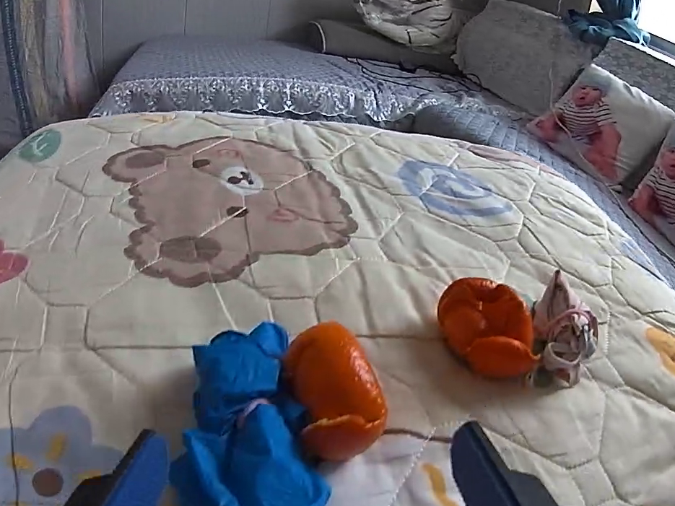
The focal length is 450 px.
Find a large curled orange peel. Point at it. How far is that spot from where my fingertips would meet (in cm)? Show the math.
Where the fingertips would meet: at (308, 433), depth: about 13.1 cm
Large curled orange peel: at (331, 375), depth: about 18.9 cm
Forward = object depth - fingertip depth = 18.9 - 13.1 = 5.8 cm
Right of the fingertips: about 1.0 cm
Down from the fingertips: about -1.0 cm
Straight-line distance = sqrt(forward^2 + right^2 + down^2) = sqrt(5.8^2 + 1.0^2 + (-1.0)^2) = 6.0 cm
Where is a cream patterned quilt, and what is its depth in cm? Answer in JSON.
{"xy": [38, 333], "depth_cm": 21.6}
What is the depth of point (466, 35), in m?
1.737
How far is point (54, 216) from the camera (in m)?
0.302
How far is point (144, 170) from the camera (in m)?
0.364
